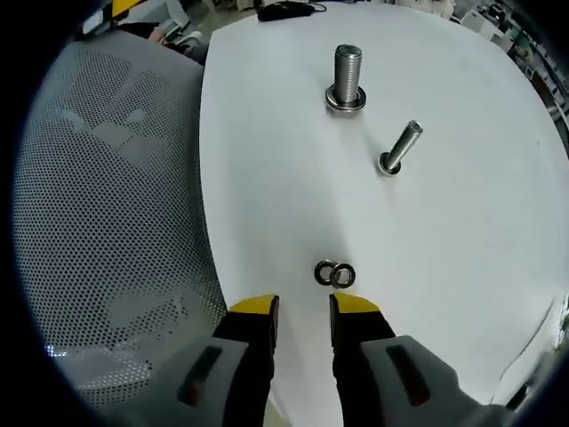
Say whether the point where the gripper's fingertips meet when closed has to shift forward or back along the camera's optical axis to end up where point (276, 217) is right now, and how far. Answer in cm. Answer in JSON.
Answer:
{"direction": "forward", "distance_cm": 1.9}

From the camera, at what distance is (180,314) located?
0.14 m

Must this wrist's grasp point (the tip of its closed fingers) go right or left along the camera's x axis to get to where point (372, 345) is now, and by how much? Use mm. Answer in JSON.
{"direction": "right", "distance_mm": 17}

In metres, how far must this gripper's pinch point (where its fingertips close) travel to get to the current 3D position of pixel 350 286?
0.03

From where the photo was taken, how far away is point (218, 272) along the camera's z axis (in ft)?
0.48

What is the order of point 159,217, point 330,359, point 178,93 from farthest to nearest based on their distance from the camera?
point 178,93, point 159,217, point 330,359

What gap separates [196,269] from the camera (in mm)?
162

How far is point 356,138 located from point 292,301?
14.4 centimetres

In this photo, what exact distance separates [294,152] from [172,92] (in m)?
0.20

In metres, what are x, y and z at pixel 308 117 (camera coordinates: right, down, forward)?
(0.012, -0.088, 0.158)

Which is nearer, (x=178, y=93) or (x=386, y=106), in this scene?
(x=386, y=106)

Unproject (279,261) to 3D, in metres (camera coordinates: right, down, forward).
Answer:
(-0.013, 0.037, 0.140)

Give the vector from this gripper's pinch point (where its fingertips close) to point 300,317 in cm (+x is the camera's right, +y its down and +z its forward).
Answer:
(-0.8, 2.5, 0.3)

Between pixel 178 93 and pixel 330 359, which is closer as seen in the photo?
pixel 330 359

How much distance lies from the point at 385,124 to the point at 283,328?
0.20m

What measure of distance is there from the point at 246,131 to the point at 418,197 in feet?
0.55

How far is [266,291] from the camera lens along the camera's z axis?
0.14m

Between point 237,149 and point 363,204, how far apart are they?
0.396 feet

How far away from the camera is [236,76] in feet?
0.61

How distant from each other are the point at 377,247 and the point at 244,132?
0.16 meters

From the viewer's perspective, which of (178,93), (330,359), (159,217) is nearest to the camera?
(330,359)

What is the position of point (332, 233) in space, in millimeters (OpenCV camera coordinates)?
(27, 15, 138)

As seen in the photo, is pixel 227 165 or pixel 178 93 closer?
pixel 227 165

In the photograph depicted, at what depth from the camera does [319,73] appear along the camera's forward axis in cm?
16.8

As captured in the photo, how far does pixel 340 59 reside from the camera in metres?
0.09

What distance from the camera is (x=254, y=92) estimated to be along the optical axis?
0.17m

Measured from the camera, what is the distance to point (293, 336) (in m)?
0.13
